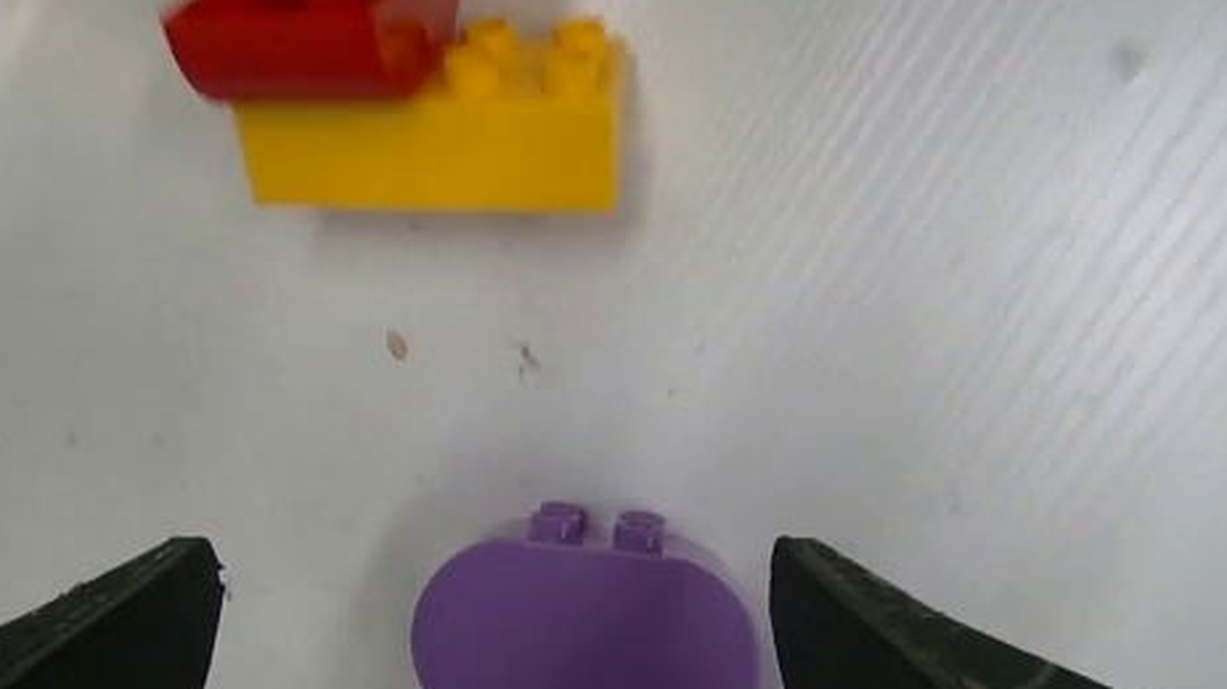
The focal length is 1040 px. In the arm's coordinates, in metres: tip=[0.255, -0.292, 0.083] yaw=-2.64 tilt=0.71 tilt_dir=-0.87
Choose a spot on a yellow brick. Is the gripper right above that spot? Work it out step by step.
Yellow brick: pixel (510, 128)
Where the gripper would land: (556, 459)
Gap right in the image ~ -0.003 m
Gap up in the image ~ 0.063 m
Image right, in the arm's axes = (cos(yaw), sin(yaw)) = (cos(-2.64), sin(-2.64)) = (-0.877, -0.481)
Image up, in the arm's axes = (-sin(yaw), cos(yaw)) = (0.481, -0.877)
Move = gap right * image right + gap up * image up = -0.003 * (-0.877, -0.481) + 0.063 * (0.481, -0.877) = (0.033, -0.054) m
New position = tip + move = (0.255, -0.292) + (0.033, -0.054) = (0.288, -0.346) m
Distance to move = sqrt(0.033**2 + (-0.054)**2) = 0.063 m
Lined up (within 0.02 m)? 0.063 >= 0.02, so no
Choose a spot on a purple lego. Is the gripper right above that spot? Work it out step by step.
Purple lego: pixel (576, 642)
Where the gripper would land: (556, 459)
Gap right in the image ~ 0.009 m
Gap up in the image ~ -0.025 m
Image right, in the arm's axes = (cos(yaw), sin(yaw)) = (cos(-2.64), sin(-2.64)) = (-0.877, -0.481)
Image up, in the arm's axes = (-sin(yaw), cos(yaw)) = (0.481, -0.877)
Move = gap right * image right + gap up * image up = 0.009 * (-0.877, -0.481) + (-0.025) * (0.481, -0.877) = (-0.020, 0.018) m
New position = tip + move = (0.255, -0.292) + (-0.020, 0.018) = (0.235, -0.274) m
Distance to move = sqrt((-0.020)**2 + 0.018**2) = 0.027 m
Lined up (within 0.02 m)? 0.027 >= 0.02, so no
